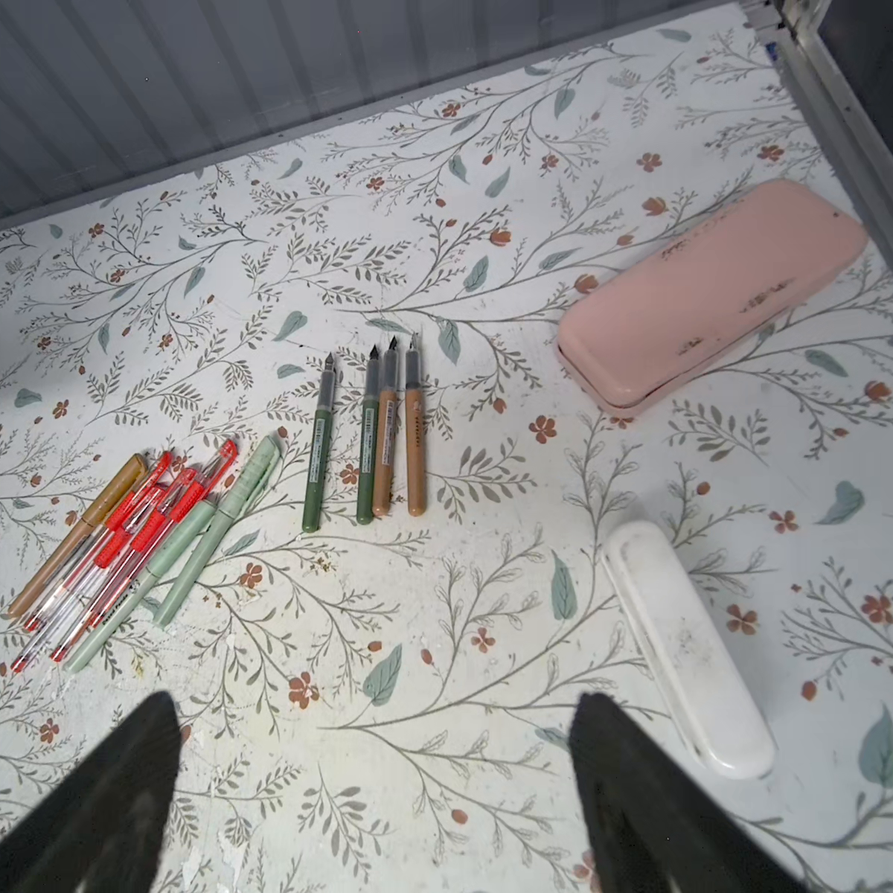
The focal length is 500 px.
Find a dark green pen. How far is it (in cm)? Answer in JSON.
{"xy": [328, 370], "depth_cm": 36.6}
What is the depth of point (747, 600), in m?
0.254
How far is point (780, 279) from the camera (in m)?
0.277
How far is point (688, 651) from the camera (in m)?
0.221
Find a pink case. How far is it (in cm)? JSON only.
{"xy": [641, 336], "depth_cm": 28.8}
